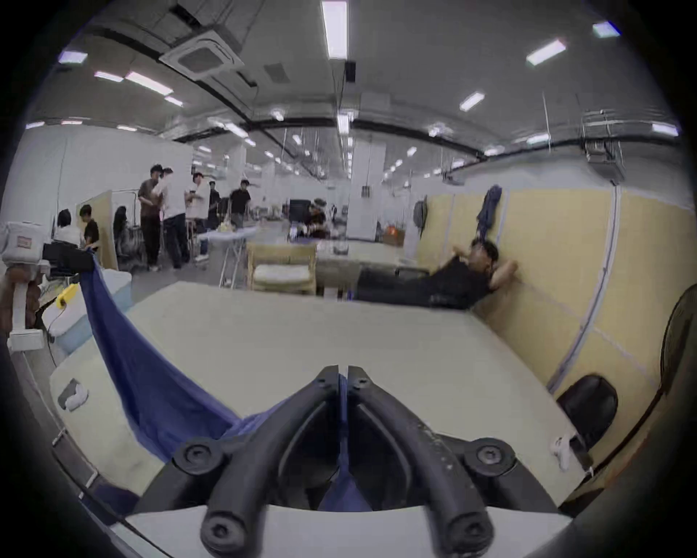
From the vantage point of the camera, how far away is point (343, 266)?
2.114 m

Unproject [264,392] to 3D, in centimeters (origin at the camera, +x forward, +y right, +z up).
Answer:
(51.8, -24.7, -33.2)

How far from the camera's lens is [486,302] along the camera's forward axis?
1.420m

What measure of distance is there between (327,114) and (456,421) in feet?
23.716

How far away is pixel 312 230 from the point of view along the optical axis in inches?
122.91

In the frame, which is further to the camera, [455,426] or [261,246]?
[261,246]

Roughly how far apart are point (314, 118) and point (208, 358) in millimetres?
6808

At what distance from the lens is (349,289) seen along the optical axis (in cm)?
223.1

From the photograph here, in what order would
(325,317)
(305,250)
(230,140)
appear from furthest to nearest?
(230,140) → (305,250) → (325,317)

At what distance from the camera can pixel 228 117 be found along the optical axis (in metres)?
4.717

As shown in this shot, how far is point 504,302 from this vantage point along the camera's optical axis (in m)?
1.213

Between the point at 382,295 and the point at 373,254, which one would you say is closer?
the point at 382,295

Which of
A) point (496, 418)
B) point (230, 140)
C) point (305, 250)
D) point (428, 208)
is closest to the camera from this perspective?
point (496, 418)

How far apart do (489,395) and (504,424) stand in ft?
0.443

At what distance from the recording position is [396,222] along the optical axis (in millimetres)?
6972

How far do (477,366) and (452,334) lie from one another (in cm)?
25.1

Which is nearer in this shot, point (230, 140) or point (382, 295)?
point (382, 295)

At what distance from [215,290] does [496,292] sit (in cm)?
196.3

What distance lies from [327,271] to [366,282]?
613 millimetres

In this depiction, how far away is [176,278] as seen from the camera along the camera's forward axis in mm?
2352

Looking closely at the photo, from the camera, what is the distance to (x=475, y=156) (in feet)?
17.722

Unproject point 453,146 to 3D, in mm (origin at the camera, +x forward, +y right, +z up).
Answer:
(5200, 3388, 4298)

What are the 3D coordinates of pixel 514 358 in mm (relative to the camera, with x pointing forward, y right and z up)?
(728, 789, -373)
